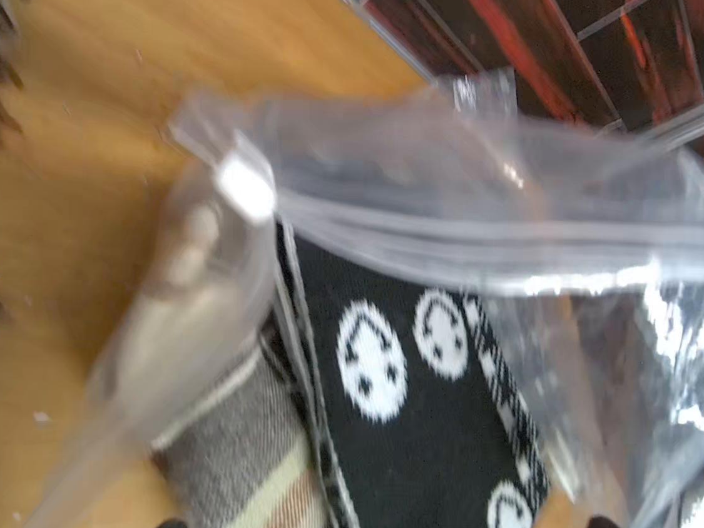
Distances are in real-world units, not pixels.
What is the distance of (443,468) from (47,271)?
0.226 meters

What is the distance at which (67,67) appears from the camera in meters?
0.224

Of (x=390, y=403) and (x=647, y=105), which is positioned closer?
(x=390, y=403)

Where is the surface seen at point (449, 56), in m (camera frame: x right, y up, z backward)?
(0.129, 0.249, -0.559)

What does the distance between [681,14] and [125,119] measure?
0.632 meters

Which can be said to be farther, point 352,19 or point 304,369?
point 352,19

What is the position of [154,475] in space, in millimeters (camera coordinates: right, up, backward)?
(-89, -91, -189)

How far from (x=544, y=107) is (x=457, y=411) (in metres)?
0.542

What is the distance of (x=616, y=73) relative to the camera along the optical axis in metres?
0.597

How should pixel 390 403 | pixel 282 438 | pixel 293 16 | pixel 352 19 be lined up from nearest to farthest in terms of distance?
pixel 282 438, pixel 390 403, pixel 293 16, pixel 352 19

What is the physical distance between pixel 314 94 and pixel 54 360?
274mm

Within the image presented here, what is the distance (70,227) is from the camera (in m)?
0.199

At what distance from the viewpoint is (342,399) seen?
0.213 meters

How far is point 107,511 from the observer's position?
0.565 ft

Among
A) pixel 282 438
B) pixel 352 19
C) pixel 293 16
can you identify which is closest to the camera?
pixel 282 438

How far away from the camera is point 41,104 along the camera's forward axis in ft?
0.685

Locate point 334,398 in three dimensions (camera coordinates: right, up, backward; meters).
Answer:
(-0.008, -0.064, -0.208)

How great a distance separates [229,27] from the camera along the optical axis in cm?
31.9

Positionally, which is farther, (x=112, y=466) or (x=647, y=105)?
(x=647, y=105)

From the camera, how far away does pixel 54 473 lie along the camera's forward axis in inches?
6.49

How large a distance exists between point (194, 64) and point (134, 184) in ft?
0.327

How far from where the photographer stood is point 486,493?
0.268 m

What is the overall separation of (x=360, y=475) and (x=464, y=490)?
9.0 centimetres
